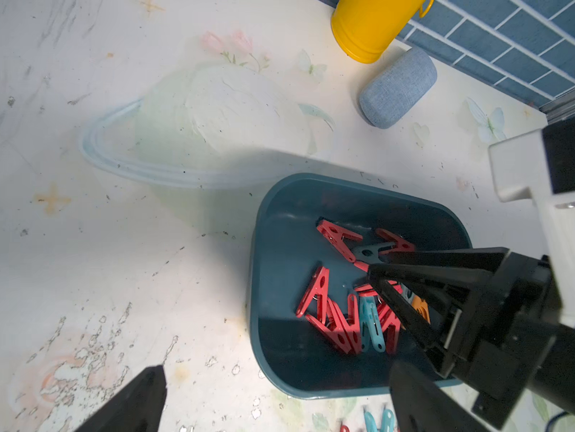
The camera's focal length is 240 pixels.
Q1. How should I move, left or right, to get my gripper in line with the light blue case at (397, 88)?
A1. right

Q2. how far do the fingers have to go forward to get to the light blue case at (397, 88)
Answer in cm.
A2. 30.0

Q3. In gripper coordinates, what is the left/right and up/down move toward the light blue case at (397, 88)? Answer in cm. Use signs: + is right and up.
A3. 15.8, 9.9

